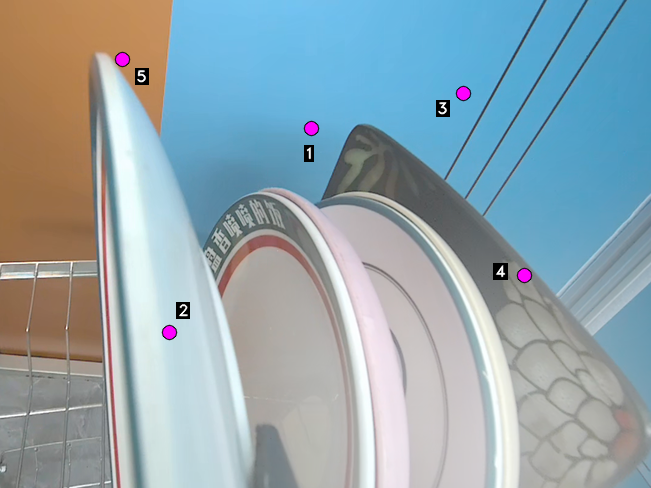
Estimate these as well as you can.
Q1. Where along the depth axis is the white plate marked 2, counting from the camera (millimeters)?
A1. 72 millimetres

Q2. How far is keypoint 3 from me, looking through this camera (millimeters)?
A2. 442 millimetres

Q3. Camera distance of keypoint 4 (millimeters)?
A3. 188 millimetres

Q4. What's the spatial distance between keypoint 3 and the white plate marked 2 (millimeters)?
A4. 433 millimetres

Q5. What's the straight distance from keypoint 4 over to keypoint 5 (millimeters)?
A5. 343 millimetres

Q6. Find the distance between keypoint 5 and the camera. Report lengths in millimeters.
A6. 333 millimetres

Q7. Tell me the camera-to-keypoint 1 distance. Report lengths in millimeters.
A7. 425 millimetres

